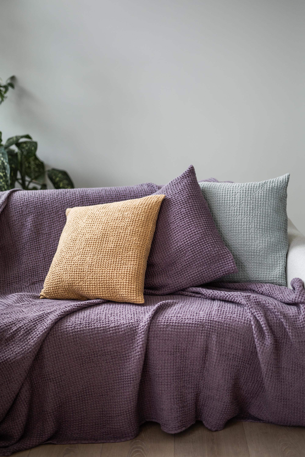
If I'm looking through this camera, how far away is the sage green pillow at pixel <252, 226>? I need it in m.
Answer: 2.37 m
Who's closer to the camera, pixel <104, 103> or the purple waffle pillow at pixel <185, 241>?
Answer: The purple waffle pillow at pixel <185, 241>
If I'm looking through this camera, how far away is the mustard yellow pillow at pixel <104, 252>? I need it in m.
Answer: 2.24 m
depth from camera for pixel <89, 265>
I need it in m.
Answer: 2.22 m
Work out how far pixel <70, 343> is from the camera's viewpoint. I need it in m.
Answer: 2.00 m
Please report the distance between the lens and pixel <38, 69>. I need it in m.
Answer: 3.43 m
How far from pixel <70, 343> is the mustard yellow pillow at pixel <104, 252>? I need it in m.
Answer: 0.41 m
